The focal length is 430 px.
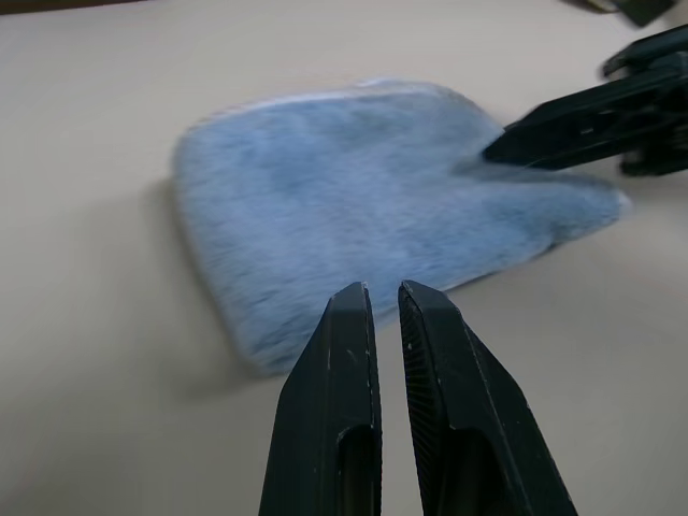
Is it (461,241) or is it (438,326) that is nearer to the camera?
(438,326)

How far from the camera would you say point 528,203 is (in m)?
0.179

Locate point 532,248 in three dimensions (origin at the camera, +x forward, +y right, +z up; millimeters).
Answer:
(177, 79, 5)

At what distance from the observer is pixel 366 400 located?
6.1cm

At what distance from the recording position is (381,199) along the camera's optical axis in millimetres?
178

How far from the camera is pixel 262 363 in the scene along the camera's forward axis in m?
0.136

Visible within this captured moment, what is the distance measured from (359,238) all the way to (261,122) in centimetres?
7.3

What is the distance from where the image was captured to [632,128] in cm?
17.4

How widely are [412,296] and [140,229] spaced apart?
138 mm

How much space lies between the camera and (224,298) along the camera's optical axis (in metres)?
0.146

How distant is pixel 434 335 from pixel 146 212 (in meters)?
0.157

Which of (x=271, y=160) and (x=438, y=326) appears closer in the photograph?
(x=438, y=326)

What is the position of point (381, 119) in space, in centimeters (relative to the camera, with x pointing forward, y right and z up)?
(20.2, 1.8, 6.7)

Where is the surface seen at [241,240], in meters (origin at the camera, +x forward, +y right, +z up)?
(0.154, -0.037, 0.007)

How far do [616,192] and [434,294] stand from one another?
0.151m

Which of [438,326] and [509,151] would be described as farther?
[509,151]

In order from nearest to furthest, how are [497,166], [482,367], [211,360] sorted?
[482,367], [211,360], [497,166]

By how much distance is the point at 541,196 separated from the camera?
181 millimetres

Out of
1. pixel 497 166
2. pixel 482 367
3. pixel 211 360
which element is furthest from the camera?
pixel 497 166

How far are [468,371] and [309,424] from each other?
0.086 feet

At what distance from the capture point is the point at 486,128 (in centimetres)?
21.3

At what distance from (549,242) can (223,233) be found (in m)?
0.135

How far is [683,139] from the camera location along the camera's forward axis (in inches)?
7.03
